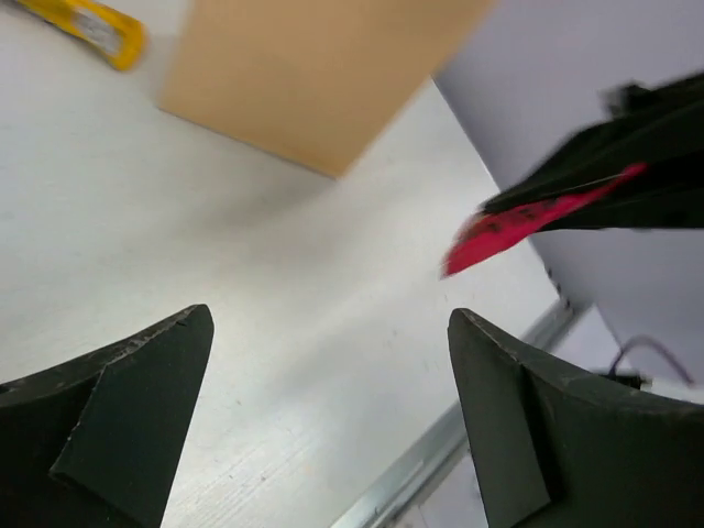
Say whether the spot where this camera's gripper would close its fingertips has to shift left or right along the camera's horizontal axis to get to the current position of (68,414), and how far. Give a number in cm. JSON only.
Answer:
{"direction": "left", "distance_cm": 4.2}

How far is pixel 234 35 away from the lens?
33.4cm

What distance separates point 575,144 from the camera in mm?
218

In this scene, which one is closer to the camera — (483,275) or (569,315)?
(483,275)

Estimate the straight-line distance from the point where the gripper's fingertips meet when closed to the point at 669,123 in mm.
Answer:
157

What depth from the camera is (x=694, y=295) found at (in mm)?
601

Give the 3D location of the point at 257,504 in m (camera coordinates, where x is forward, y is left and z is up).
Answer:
(0.351, 0.070, -0.193)

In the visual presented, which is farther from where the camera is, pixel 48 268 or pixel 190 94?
pixel 190 94

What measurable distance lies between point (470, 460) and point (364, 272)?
0.24 m

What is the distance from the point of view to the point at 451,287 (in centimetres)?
55.5

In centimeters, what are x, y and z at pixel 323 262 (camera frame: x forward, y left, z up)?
(46.5, 2.1, 0.6)

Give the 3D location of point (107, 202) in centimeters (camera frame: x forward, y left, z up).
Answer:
(36.8, 20.3, 5.6)

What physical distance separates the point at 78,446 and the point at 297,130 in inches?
15.48

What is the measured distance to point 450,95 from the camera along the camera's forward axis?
2.399ft

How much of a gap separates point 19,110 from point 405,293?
409 mm

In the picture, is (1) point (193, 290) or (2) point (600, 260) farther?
(2) point (600, 260)

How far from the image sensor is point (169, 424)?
11.5cm

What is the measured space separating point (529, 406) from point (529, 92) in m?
0.68

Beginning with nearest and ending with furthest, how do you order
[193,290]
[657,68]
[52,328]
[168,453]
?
1. [168,453]
2. [52,328]
3. [193,290]
4. [657,68]

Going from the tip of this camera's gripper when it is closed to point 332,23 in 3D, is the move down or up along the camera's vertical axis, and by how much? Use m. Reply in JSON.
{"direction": "up", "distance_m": 0.197}

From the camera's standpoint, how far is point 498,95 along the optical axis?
67.8cm

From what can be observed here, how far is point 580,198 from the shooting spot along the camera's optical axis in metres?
0.19

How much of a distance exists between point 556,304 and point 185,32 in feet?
2.00

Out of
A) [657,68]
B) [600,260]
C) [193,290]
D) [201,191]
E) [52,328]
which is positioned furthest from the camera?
[600,260]

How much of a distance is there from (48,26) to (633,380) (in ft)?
2.16

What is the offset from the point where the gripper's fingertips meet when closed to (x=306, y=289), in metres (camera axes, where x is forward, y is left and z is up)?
(0.293, 0.033, -0.005)

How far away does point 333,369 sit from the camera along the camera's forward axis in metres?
0.43
